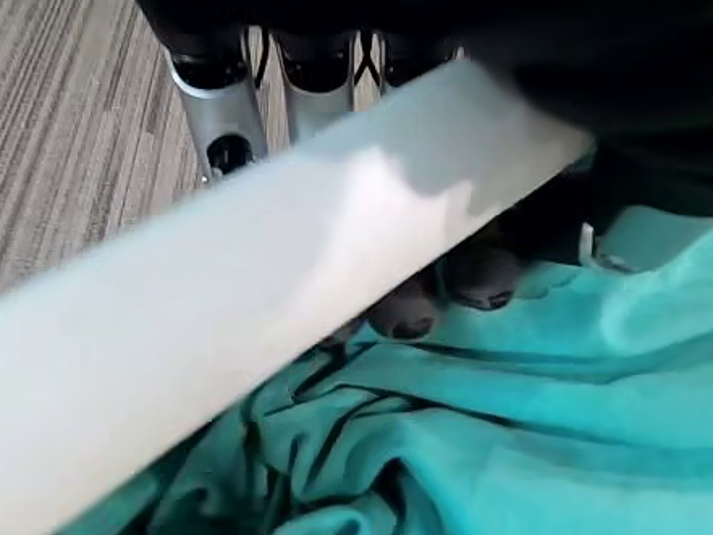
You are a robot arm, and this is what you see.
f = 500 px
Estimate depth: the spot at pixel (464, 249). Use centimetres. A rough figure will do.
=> 10 centimetres
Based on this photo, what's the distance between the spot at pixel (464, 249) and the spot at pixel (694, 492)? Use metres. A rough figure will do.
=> 0.09 metres
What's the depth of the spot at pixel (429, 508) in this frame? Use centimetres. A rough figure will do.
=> 12 centimetres
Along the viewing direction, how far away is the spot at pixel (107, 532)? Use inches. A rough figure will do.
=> 5 inches
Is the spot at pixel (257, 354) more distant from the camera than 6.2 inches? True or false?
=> False
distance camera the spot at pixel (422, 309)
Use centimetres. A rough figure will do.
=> 10 centimetres
